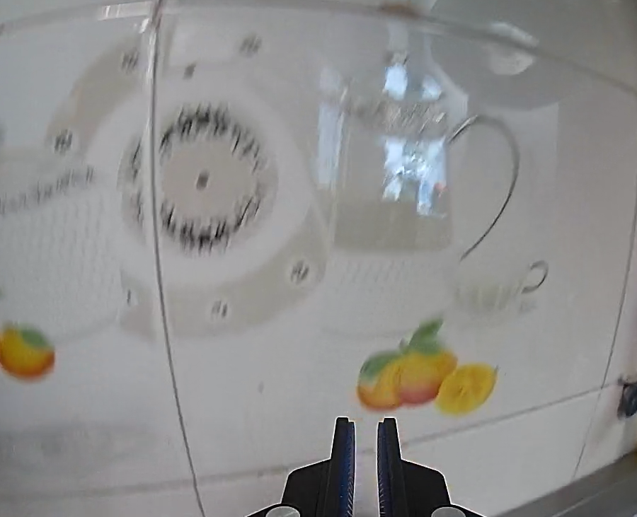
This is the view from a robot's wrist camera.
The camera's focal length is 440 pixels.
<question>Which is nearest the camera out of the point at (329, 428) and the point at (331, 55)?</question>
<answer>the point at (331, 55)</answer>
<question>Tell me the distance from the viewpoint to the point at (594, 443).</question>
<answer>approximately 12.9 inches</answer>
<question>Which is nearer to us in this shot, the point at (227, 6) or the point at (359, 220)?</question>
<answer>the point at (227, 6)</answer>
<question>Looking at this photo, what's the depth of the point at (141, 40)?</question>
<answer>approximately 6.7 inches</answer>
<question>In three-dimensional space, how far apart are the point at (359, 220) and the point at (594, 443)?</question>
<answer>approximately 12.8 inches</answer>
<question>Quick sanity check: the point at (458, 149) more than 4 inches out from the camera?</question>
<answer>yes</answer>
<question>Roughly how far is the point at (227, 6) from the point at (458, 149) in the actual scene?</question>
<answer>approximately 5.5 inches</answer>
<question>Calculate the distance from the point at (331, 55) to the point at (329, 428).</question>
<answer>approximately 7.9 inches</answer>
